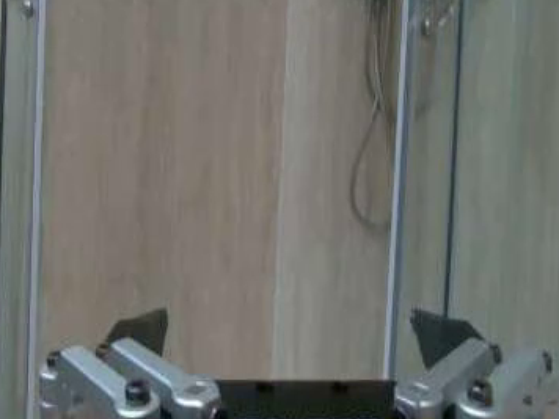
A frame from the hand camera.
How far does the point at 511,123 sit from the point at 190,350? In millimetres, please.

My estimate is 924 millimetres.

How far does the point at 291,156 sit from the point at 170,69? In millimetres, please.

My estimate is 403 millimetres.

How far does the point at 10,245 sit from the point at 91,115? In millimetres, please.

My estimate is 519 millimetres.

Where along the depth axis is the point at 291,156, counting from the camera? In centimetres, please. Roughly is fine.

152 centimetres.

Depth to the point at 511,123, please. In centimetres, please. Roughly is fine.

About 100 centimetres.

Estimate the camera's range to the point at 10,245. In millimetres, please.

It's 752 millimetres away.

